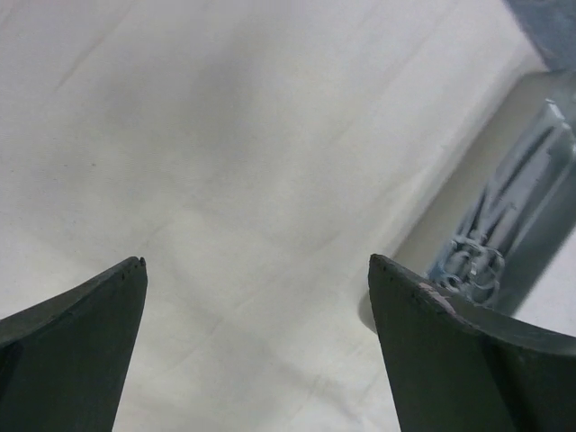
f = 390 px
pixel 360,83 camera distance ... 8 inches.
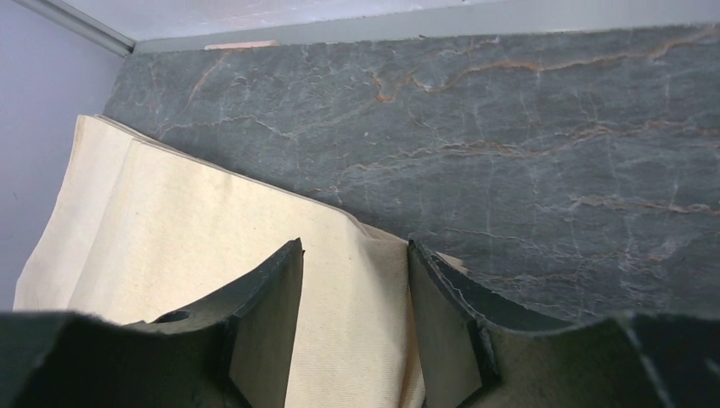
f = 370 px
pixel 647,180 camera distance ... 5 inches.
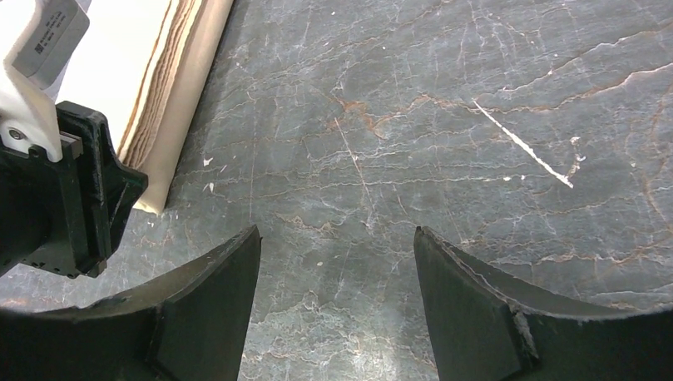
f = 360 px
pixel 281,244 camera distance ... 9 inches.
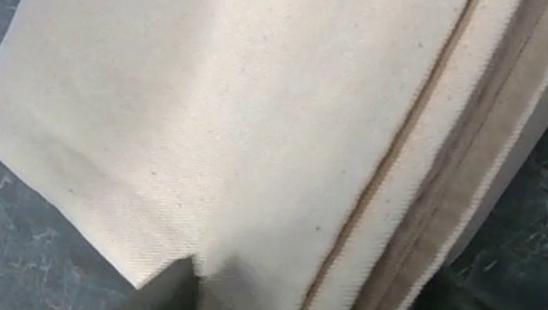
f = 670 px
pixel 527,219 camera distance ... 6 inches.
